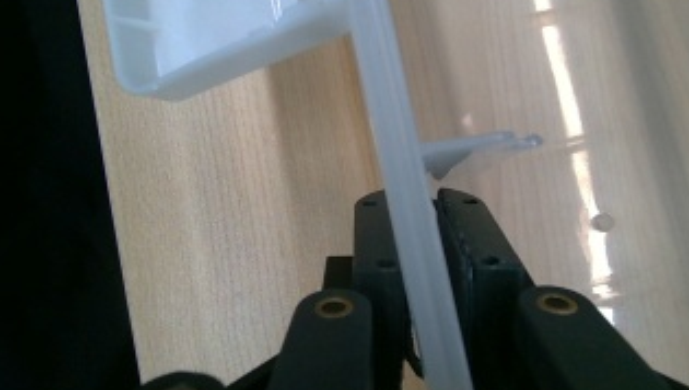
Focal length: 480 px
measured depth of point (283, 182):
16 centimeters
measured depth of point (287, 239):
15 centimeters
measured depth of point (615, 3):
16 centimeters
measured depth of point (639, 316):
15 centimeters
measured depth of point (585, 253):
15 centimeters
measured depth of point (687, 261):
15 centimeters
